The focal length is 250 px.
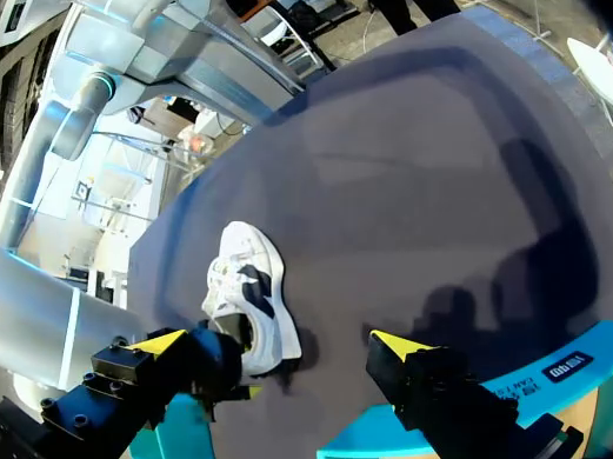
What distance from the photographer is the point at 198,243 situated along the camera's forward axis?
0.622 metres

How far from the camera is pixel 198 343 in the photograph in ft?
0.709

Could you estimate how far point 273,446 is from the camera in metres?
0.328

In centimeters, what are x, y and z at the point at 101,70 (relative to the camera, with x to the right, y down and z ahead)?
(-58.6, -49.6, 43.1)

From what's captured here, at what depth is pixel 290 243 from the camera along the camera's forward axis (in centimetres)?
44.0

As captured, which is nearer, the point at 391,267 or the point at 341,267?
the point at 391,267

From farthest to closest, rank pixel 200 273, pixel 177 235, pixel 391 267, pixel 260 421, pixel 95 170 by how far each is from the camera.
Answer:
pixel 95 170, pixel 177 235, pixel 200 273, pixel 260 421, pixel 391 267

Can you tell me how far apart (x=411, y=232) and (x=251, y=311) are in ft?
0.832

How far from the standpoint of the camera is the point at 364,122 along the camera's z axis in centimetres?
41.6

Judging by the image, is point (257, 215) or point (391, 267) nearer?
point (391, 267)

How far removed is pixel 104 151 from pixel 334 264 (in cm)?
385.6

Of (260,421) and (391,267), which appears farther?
(260,421)

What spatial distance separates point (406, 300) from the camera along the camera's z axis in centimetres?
30.3

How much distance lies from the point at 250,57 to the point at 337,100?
49.6 centimetres

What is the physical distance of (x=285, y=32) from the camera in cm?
153.2

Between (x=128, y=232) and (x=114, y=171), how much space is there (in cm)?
98.6

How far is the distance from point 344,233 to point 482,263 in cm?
21.4

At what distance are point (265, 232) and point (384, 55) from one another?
0.465m

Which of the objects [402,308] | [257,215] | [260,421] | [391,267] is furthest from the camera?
[257,215]

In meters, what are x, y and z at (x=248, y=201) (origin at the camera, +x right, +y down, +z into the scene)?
(-0.127, -0.062, 0.539)

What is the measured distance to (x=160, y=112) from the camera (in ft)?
7.806

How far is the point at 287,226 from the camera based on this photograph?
1.492 feet

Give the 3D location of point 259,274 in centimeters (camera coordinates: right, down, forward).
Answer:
(-7.7, 7.5, 40.0)
